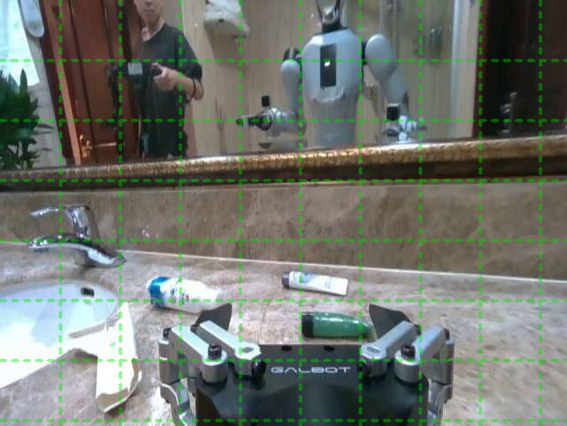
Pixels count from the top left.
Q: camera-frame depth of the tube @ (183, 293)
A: 19 in
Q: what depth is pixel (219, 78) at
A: 93 in
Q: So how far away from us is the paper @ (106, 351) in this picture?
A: 15 in
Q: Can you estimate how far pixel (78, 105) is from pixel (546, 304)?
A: 107 in
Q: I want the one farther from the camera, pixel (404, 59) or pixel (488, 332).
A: Pixel (404, 59)
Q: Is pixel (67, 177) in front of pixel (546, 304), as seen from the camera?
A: No
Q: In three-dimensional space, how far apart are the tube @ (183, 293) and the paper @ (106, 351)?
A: 5 in
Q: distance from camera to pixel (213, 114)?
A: 91 in
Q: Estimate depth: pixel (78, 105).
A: 85 in
